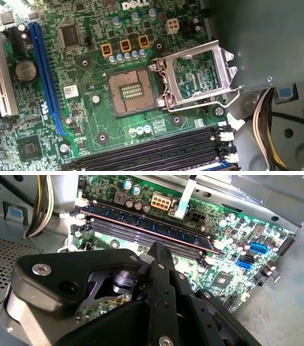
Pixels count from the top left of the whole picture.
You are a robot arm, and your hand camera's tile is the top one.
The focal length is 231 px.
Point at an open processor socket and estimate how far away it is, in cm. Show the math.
Position in the image: (132, 91)
Edges: (127, 71), (136, 112)
Span in the image = √((136 − 127)² + (112 − 71)²) = 42 px
Real span ≈ 4.2 cm
Distance = focal length × real span / span in the image = 231 × 4.2 / 42 = 23.1 cm
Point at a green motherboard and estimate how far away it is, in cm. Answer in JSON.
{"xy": [89, 123], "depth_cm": 22.7}
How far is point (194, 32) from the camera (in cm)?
22.8
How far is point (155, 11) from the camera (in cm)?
22.0
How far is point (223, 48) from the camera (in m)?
0.220
